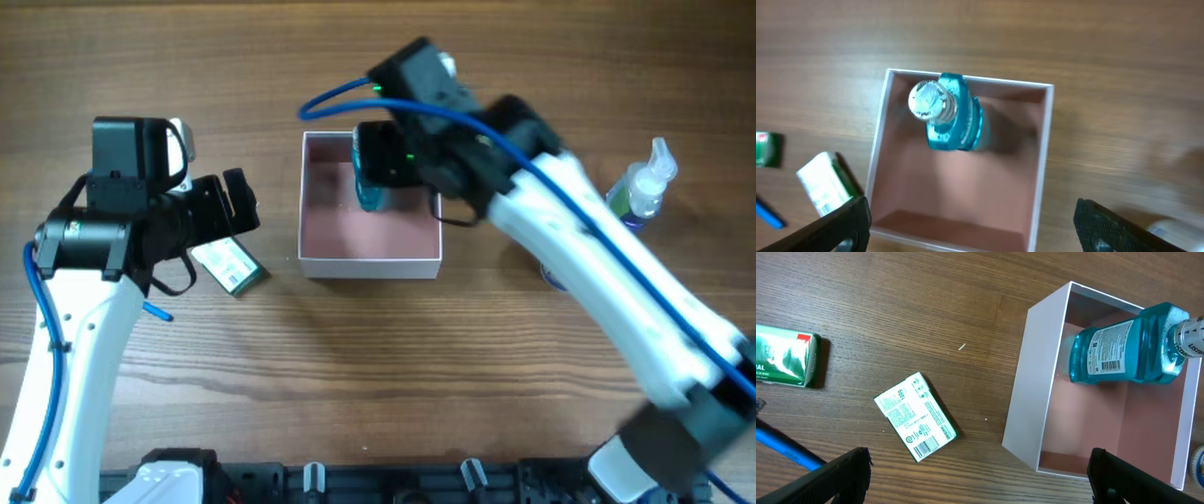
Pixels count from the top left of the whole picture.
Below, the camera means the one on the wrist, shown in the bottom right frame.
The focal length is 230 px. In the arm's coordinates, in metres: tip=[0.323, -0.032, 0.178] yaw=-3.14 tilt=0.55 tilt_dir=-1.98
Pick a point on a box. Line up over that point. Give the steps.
Box: at (917, 418)
Spot straight below the gripper: (944, 414)
Gap right in the image ≈ -0.029 m
Gap up in the image ≈ -0.004 m
Image right, in the arm's axes = (cos(yaw), sin(yaw)) = (cos(-3.14), sin(-3.14)) = (-1.000, -0.002)
Image up, in the arm's axes = (-sin(yaw), cos(yaw)) = (0.002, -1.000)
Move = gap right × image right + gap up × image up = -0.029 × (-1.000, -0.002) + (-0.004) × (0.002, -1.000) = (0.029, 0.004) m
New position = tip + move = (0.323, -0.032) + (0.029, 0.004) = (0.352, -0.028) m
Length of the move = √(0.029² + 0.004²) = 0.029 m
Lined up before the move (within 0.02 m)? 0.029 ≥ 0.02, so no
